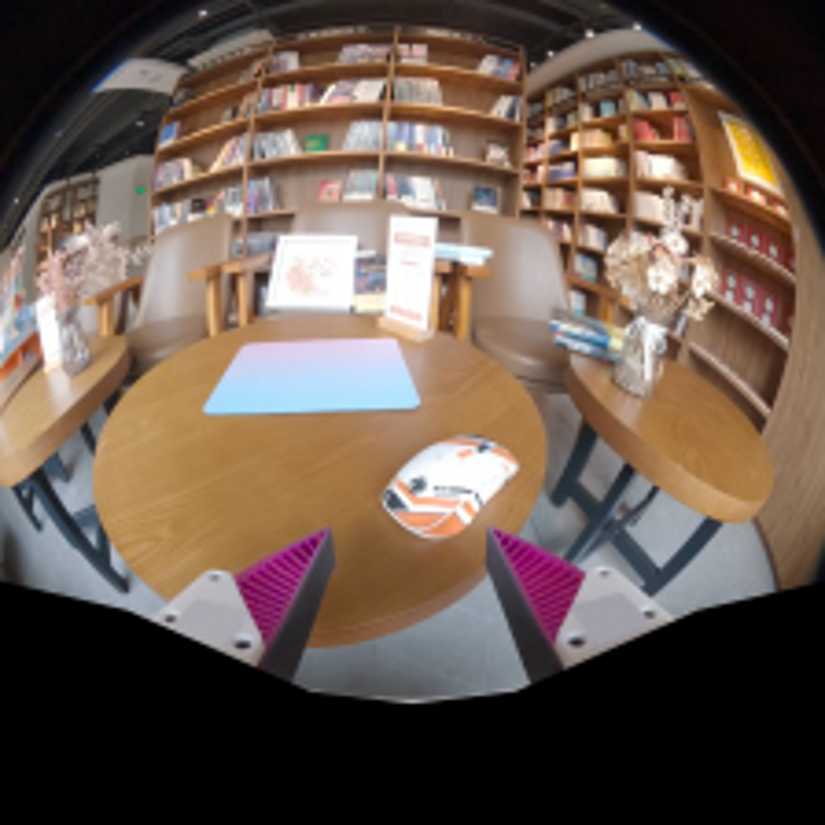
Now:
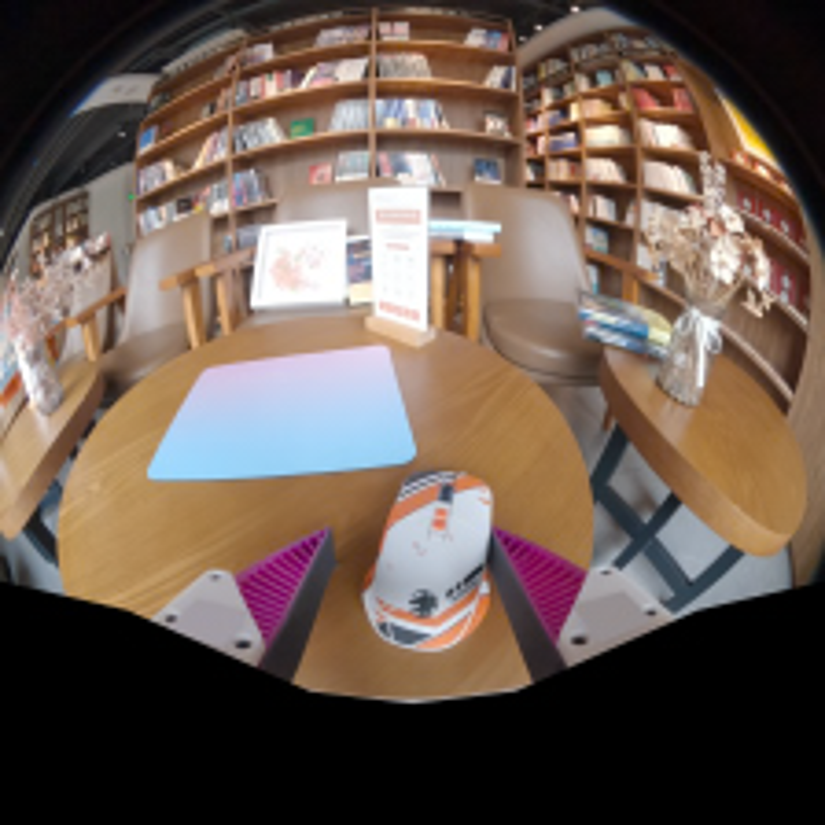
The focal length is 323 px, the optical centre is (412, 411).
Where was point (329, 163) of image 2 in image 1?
[339, 180]
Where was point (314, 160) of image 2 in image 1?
[325, 175]
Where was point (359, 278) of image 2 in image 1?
[365, 289]
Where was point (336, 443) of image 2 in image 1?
[362, 395]
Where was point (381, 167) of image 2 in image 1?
[388, 189]
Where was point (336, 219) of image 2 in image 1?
[348, 234]
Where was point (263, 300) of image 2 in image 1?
[277, 301]
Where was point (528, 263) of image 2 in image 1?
[515, 286]
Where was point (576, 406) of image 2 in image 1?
[553, 419]
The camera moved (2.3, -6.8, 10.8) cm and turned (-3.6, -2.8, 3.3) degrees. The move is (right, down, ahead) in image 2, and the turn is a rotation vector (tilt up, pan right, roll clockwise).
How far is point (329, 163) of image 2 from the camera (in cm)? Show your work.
Same point in image 1: (339, 180)
Lens distortion: too large to triangulate
Depth by eye: about 153.7 cm
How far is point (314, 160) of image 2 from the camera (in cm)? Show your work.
Same point in image 1: (325, 175)
Lens distortion: too large to triangulate
Depth by eye: about 150.8 cm
